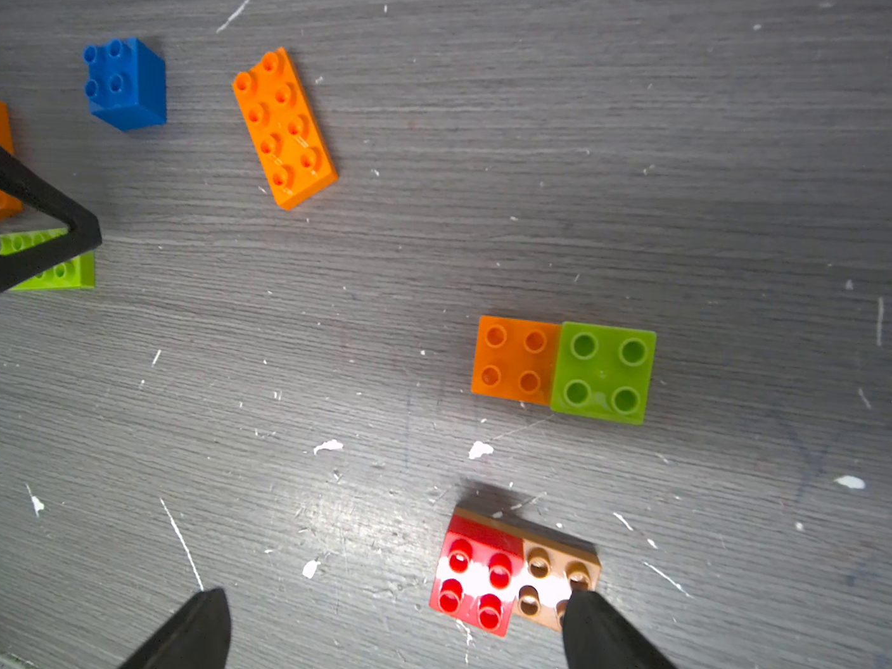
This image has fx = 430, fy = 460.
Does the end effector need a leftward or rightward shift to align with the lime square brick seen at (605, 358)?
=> right
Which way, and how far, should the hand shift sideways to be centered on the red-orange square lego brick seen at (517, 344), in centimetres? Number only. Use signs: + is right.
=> 4.4
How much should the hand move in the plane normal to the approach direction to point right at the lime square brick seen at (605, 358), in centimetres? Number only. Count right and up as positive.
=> 6.8, 2.3
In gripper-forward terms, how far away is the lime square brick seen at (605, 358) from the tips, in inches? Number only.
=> 2.9
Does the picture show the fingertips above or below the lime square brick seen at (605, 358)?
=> below
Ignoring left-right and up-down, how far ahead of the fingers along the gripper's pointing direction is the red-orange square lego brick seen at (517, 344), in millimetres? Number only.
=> 101
